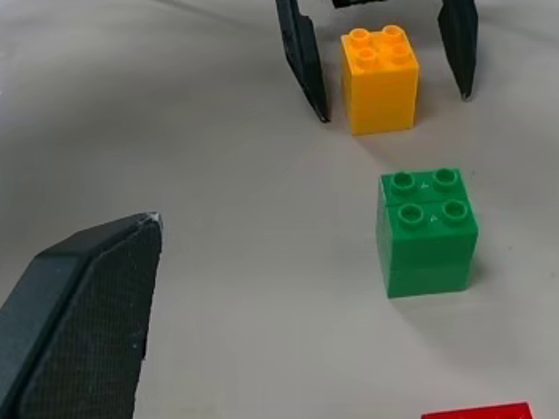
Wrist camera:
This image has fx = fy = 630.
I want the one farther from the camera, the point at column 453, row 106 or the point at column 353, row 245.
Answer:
the point at column 453, row 106
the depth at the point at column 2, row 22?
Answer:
38.7 cm
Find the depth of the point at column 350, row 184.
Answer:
27.0 cm
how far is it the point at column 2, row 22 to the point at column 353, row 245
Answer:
27.6 cm
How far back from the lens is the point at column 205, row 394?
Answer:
21.1 cm
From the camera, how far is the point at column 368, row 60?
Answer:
26.7 cm
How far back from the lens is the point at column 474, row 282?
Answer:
23.1 cm
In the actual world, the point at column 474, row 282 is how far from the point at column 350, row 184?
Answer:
6.9 cm
